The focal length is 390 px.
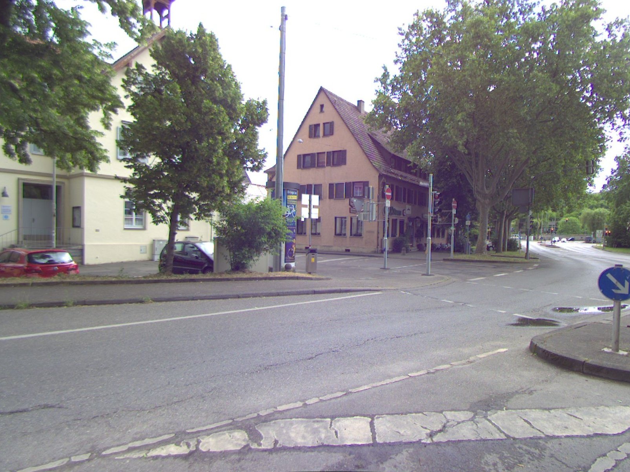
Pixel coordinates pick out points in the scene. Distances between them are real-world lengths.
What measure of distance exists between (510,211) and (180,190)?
4987 cm

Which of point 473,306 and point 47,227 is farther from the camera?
point 47,227

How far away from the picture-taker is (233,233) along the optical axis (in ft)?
39.4

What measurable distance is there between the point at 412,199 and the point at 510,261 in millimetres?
15604

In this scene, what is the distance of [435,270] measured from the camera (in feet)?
55.4

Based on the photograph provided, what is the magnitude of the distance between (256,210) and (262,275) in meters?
1.99

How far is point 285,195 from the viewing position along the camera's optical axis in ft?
60.0

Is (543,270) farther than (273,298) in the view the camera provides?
Yes

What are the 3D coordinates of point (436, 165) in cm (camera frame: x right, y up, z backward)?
(1093, 610, -3423)

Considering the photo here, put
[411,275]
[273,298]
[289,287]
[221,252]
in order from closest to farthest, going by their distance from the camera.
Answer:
[273,298], [289,287], [221,252], [411,275]

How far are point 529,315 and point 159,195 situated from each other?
909 centimetres

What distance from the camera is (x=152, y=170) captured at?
36.8ft

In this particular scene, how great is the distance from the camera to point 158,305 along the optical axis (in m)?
7.74

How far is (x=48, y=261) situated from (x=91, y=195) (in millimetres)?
9515

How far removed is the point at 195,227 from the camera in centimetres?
2562

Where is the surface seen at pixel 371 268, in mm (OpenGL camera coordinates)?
(2658, -1434, -17942)

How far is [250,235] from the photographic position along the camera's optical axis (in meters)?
12.3

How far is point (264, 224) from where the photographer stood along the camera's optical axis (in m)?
11.6

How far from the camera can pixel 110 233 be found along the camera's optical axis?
21980mm

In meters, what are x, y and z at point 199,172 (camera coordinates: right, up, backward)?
(-3.04, 1.60, -10.45)

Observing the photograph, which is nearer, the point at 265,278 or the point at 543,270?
the point at 265,278

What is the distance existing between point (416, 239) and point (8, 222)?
106 feet

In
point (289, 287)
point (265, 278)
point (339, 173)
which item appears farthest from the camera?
point (339, 173)
